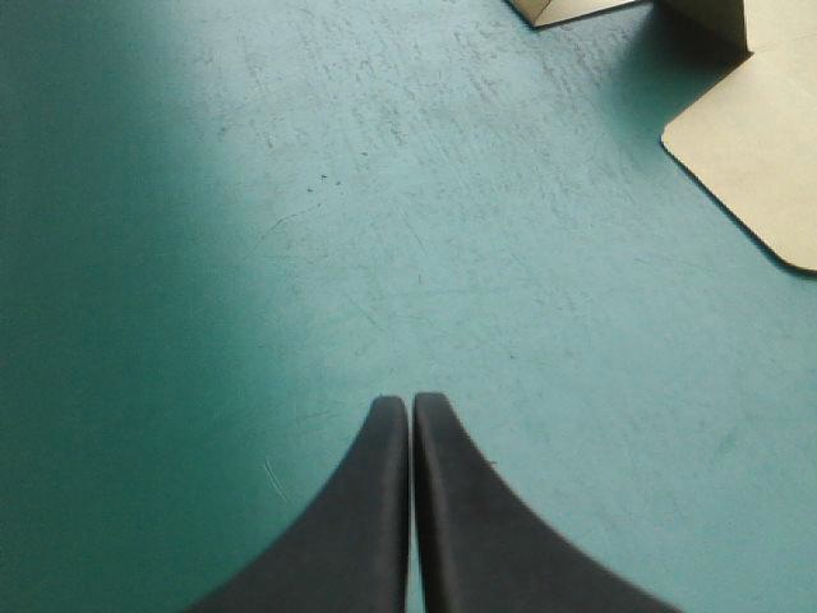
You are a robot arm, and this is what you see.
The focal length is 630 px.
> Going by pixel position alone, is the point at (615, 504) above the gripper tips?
no
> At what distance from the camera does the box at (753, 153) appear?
0.372 metres
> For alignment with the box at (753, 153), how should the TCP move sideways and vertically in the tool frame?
right 0.205 metres and up 0.006 metres
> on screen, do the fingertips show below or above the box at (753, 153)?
below
